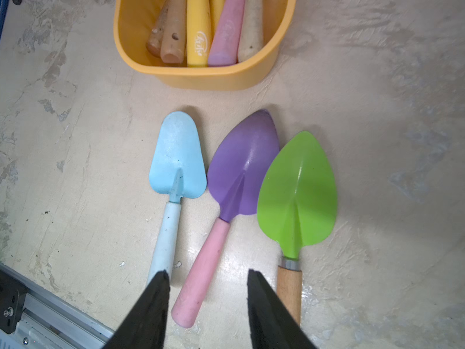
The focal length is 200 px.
does the gripper need to shift right to line up with the wooden handle at column 172, row 52
no

The purple shovel at column 248, row 149 sideways from the fingers: how far? Tell me briefly.
Looks like 4.2 cm to the right.

How far to the side of the end effector does the green shovel at column 296, row 205 lie? Tell me briefly.
Looks like 8.9 cm to the right.

Give me the fingertip distance to the light blue shovel at column 176, row 176. Tell me briefly.
Roughly 15.5 cm.

Teleop check: in the wrist view, should I jog up or down to line up with the wooden handle at column 172, row 52, and how far? Tell me briefly.
Approximately 10.0 cm up.

Along the direction of approach, how far does the wooden handle at column 172, row 52 lie ahead of the tips? Tell me briefly.
Approximately 15.9 cm.

How far in the gripper's pointing direction does the purple shovel at column 248, row 149 lie beyond the fingertips? Tell me briefly.
About 13.5 cm, forward only.

